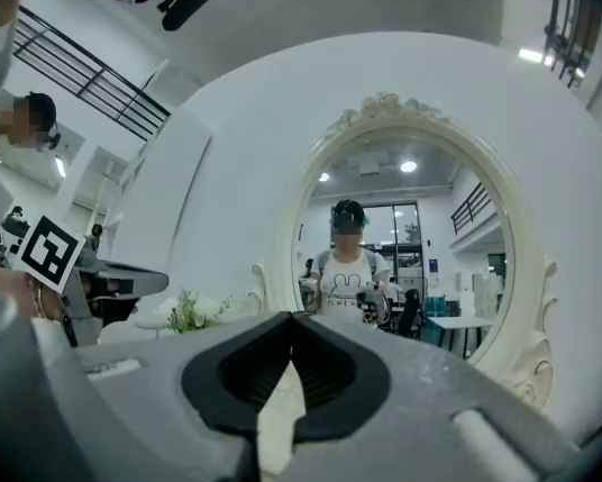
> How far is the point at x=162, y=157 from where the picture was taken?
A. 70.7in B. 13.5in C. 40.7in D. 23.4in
D. 23.4in
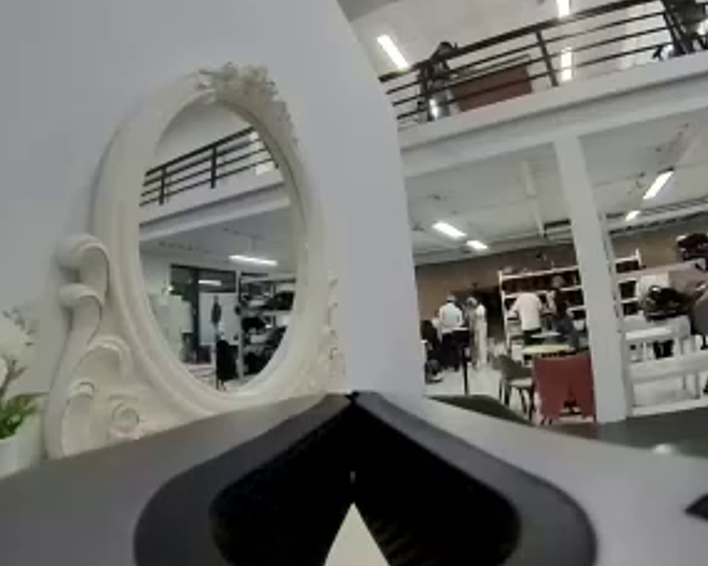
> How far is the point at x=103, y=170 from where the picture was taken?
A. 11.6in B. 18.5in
B. 18.5in
